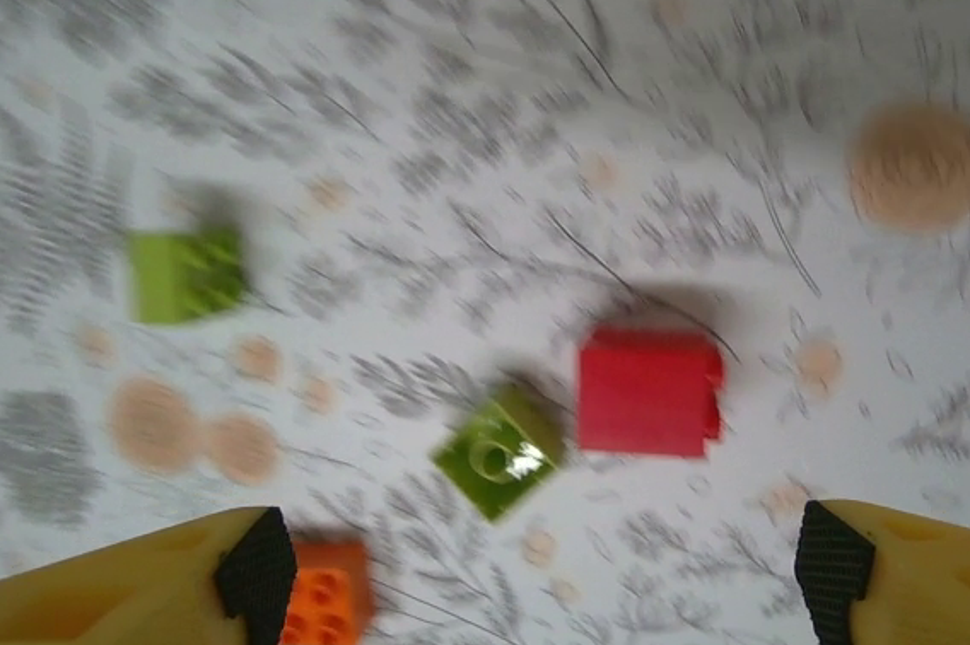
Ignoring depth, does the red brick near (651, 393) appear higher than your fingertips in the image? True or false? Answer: true
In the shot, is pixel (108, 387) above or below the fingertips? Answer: above
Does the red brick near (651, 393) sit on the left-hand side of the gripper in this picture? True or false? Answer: false
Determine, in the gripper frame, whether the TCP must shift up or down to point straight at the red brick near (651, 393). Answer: down
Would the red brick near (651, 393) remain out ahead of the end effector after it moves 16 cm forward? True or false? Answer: false
